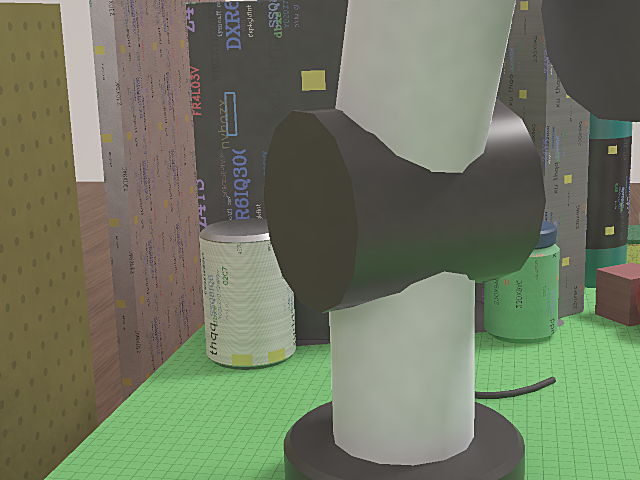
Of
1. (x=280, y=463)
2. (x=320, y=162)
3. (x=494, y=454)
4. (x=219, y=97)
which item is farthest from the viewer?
(x=219, y=97)

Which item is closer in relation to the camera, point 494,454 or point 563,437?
point 494,454

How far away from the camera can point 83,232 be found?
449.9 cm

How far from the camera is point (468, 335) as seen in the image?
524mm

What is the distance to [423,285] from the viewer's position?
1.632ft

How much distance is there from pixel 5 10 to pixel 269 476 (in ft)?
2.356

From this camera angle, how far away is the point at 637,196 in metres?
4.921

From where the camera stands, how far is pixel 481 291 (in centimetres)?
91.8

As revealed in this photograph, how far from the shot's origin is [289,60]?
77.9 centimetres

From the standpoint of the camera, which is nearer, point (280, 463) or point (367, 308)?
point (367, 308)

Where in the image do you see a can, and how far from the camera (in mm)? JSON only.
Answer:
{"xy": [245, 297], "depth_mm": 748}

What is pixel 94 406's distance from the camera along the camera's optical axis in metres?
1.325

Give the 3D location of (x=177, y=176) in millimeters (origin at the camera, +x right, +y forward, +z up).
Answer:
(-322, 2162, 144)

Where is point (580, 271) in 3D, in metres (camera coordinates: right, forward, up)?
(0.238, 0.872, -0.029)

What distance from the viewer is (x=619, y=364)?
2.467ft

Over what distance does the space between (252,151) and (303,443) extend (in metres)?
0.319

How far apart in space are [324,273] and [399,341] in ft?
0.180

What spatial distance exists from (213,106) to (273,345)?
205 millimetres
